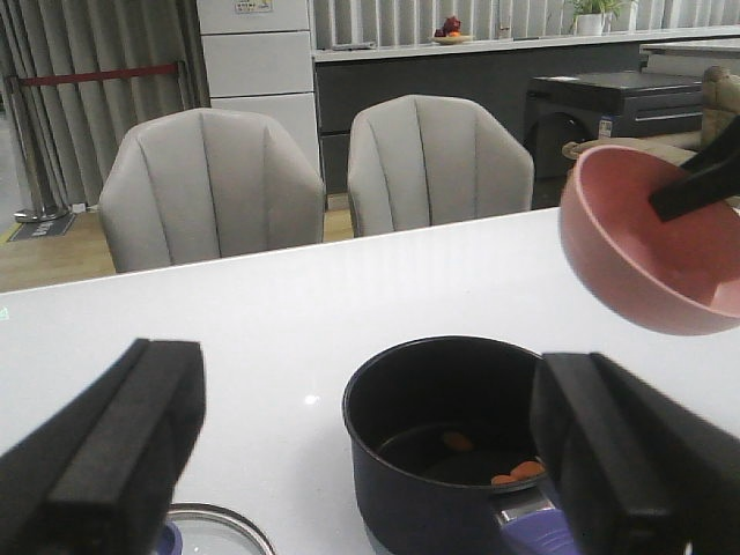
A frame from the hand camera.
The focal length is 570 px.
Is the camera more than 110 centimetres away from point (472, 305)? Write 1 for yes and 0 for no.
0
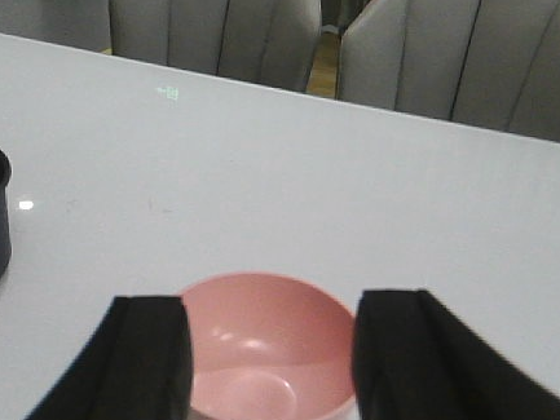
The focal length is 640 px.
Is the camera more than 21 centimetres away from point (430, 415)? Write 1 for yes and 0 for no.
0
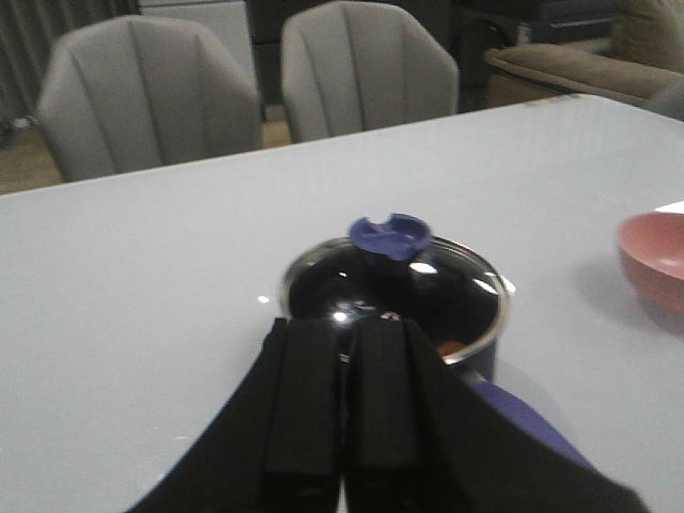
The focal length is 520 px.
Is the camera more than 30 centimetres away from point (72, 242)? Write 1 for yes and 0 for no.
1
